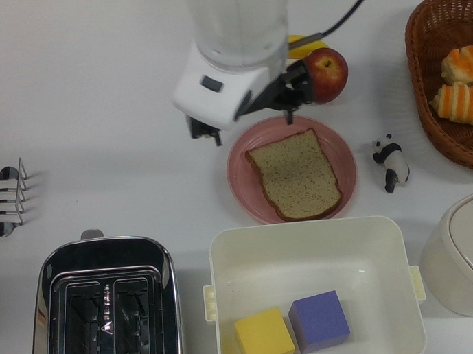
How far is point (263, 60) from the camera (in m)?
0.554
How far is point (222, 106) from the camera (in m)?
0.563
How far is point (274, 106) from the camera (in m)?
0.699
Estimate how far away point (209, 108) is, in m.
0.565
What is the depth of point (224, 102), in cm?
56.3
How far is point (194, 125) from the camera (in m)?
0.696
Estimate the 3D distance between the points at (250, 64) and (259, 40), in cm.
2.9
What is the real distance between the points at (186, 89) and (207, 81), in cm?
2.1
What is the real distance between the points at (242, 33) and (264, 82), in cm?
8.3
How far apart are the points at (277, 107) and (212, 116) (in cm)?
15.5
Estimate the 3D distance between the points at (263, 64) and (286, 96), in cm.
17.4
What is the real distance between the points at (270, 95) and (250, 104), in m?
0.023
